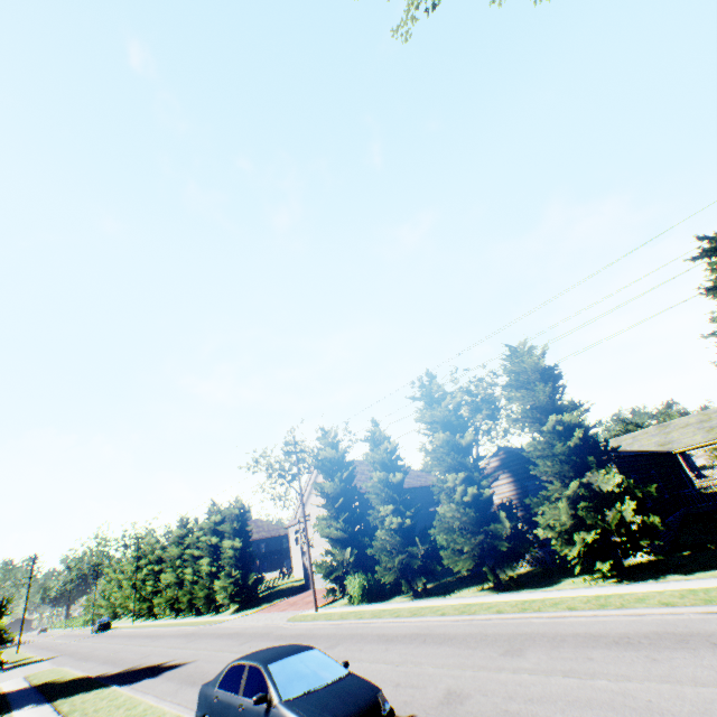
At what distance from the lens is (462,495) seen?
19.3 metres

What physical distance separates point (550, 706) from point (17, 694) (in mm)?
28020

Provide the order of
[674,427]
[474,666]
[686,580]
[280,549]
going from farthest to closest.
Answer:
[280,549] → [674,427] → [686,580] → [474,666]

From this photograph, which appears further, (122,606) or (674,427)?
(122,606)

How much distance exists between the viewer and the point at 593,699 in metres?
6.44

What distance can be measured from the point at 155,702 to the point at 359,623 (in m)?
8.85

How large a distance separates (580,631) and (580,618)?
122cm

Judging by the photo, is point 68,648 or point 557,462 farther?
point 68,648

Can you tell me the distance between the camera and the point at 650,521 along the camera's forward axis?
14398 millimetres

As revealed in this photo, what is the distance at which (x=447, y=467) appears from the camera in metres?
19.7

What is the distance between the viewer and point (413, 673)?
31.4ft

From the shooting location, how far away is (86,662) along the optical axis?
1011 inches

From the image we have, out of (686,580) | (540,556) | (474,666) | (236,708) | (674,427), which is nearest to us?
(236,708)

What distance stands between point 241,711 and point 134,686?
1366 cm

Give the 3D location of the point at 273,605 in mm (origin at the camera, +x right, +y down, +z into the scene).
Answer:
(-7594, 22179, 32188)

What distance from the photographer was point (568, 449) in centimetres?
1557

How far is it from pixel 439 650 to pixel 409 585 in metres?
10.3

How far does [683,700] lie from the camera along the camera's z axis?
5.82 meters

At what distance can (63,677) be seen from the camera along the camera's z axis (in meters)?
21.2

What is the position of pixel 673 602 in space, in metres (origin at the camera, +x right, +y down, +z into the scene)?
(8.80, 6.80, 10.01)

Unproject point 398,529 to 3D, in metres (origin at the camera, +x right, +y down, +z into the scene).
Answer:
(2.42, 10.40, 21.81)

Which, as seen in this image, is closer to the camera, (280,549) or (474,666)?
(474,666)

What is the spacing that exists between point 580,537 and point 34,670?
40.0 meters
